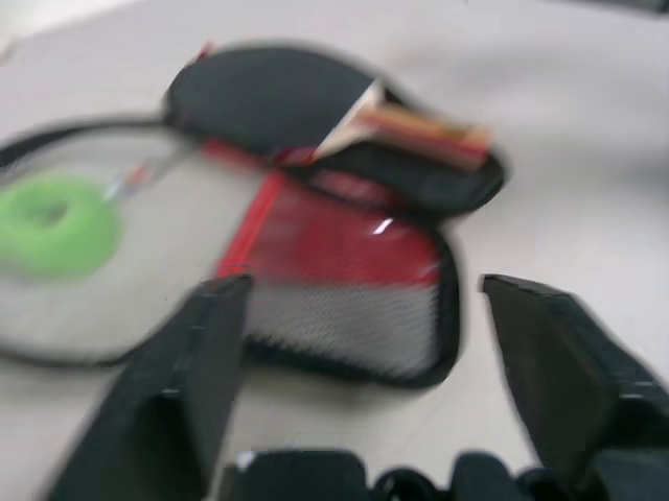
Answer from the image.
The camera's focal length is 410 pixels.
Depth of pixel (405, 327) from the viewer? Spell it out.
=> Twenty centimetres
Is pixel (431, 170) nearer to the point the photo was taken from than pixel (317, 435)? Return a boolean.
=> False
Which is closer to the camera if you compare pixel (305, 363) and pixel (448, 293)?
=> Pixel (305, 363)
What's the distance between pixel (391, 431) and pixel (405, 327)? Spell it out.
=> Five centimetres
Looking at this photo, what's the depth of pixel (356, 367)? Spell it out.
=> Eighteen centimetres
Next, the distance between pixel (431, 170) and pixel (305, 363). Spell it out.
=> Fifteen centimetres
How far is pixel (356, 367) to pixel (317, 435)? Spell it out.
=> Three centimetres
